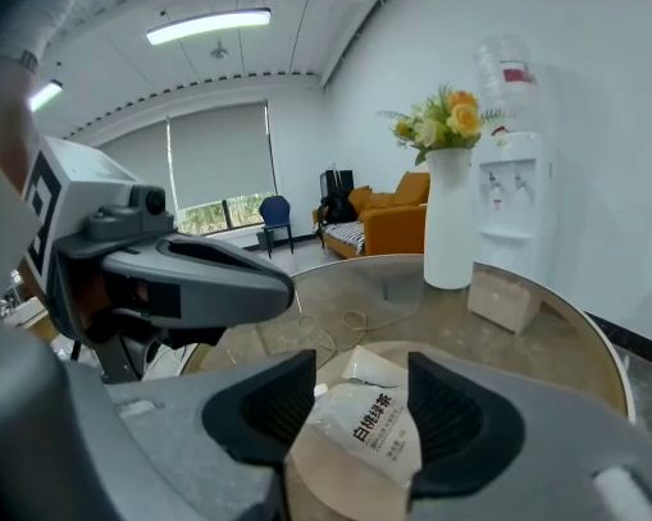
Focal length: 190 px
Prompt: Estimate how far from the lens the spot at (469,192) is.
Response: about 25 centimeters

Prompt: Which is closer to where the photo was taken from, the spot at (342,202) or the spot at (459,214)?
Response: the spot at (459,214)

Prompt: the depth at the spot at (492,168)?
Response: about 55 centimeters

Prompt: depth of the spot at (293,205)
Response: about 329 centimeters

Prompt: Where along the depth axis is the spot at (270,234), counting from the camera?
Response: about 326 centimeters

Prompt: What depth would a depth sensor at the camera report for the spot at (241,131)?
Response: about 284 centimeters

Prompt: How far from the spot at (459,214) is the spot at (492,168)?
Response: about 61 centimeters

